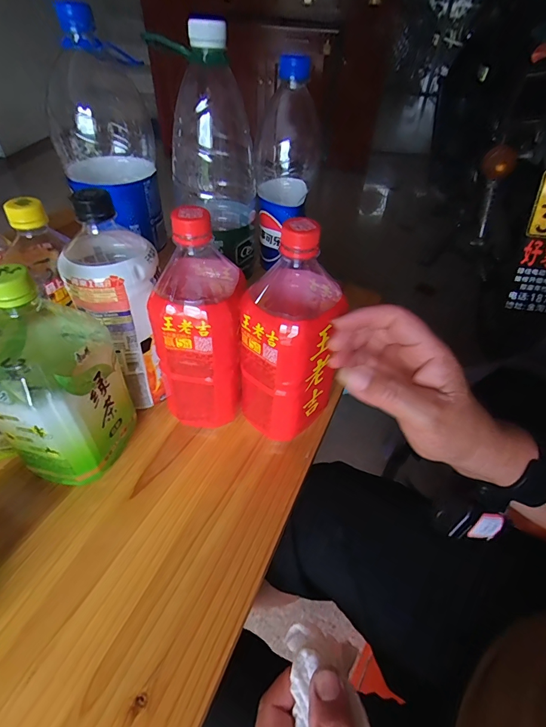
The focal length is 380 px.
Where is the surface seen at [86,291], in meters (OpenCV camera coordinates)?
(-0.156, -0.060, 0.319)

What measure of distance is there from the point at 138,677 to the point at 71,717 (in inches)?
1.69

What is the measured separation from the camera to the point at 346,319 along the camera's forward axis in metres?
0.251

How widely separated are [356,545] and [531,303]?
84.2 centimetres

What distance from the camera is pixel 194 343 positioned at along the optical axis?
1.065 ft

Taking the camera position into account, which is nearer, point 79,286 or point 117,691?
point 117,691

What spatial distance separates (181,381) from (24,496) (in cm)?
25.4

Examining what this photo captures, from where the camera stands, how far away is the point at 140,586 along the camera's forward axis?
30.3cm

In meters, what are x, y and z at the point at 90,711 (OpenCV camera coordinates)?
(-0.120, 0.229, 0.251)

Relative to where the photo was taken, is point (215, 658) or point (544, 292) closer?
point (215, 658)

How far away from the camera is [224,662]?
10.98 inches

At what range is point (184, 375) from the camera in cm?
35.4

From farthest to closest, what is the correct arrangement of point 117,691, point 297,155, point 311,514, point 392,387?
1. point 297,155
2. point 311,514
3. point 117,691
4. point 392,387

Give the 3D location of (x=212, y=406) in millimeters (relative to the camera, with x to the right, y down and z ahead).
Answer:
(-60, 43, 380)

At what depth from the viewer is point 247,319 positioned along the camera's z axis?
319mm

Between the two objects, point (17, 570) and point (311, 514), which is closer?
point (17, 570)

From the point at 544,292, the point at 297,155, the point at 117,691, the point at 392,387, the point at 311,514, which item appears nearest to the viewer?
the point at 392,387

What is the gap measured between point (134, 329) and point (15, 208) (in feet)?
0.463

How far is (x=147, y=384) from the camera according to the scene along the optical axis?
1.321 ft

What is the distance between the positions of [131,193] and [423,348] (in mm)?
350

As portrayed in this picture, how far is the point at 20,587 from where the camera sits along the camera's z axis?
30.3cm

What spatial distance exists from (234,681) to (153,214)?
0.501 meters

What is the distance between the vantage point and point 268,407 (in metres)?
0.362
